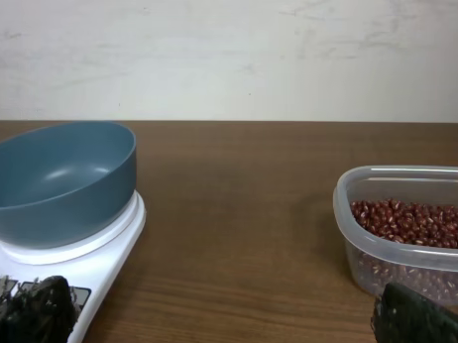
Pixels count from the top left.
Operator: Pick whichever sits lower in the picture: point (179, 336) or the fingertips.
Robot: point (179, 336)
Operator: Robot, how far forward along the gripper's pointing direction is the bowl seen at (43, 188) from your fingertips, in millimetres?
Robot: 255 millimetres
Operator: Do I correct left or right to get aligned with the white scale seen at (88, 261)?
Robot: left
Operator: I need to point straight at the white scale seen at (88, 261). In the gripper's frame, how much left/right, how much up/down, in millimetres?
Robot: 131 millimetres to the left, 123 millimetres down
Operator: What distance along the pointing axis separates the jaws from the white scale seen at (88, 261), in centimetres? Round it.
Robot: 17 centimetres
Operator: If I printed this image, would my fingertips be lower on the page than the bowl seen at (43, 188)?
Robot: yes
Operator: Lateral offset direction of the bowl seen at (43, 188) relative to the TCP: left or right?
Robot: left
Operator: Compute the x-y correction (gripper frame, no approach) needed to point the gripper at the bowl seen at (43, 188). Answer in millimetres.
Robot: 214 millimetres to the left, 92 millimetres down
